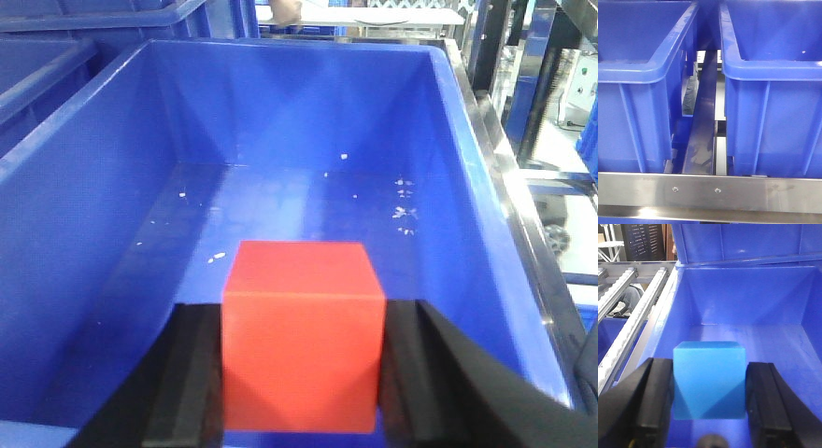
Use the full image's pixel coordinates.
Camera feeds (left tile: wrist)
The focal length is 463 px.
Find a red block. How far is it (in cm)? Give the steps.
Position in the image: (304, 341)
Opposite edges: (221, 335), (382, 338)
Apparent size = √((382 - 221)² + (338 - 335)²) = 161 px
True size ≈ 3.5 cm
Distance from the camera = focal length × true size / apparent size = 463 × 3.5 / 161 = 10.1 cm
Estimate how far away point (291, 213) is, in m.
0.549
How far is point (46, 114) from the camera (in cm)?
48.1
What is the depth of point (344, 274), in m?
0.109
